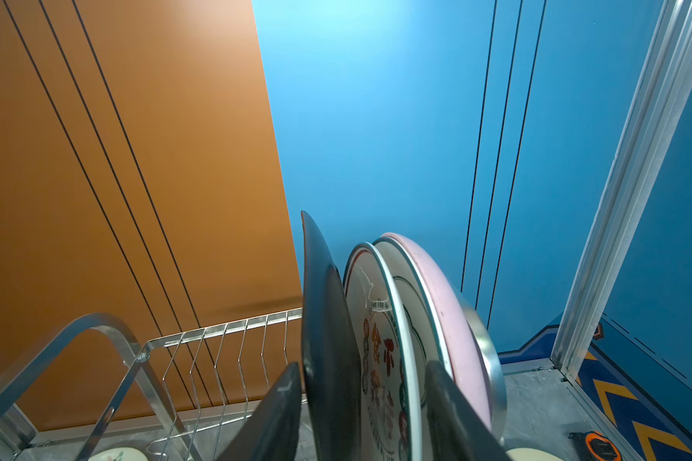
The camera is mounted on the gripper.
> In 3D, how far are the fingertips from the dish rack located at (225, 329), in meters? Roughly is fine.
0.28
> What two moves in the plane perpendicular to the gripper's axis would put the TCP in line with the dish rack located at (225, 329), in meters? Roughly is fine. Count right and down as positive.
-0.16, 0.16
